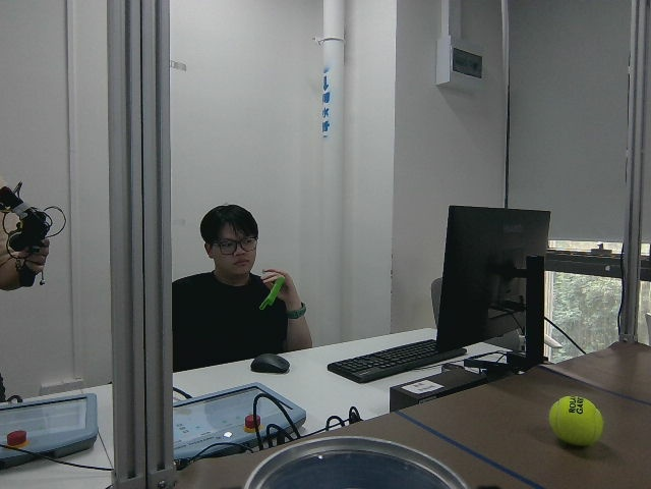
The real-world distance between pixel (6, 359) and pixel (338, 430) is approximately 2.04 meters.
The distance between the camera and pixel (6, 359) comes out to 2.12 meters.
Of the two, pixel (300, 16) and pixel (611, 387), the farther is pixel (300, 16).
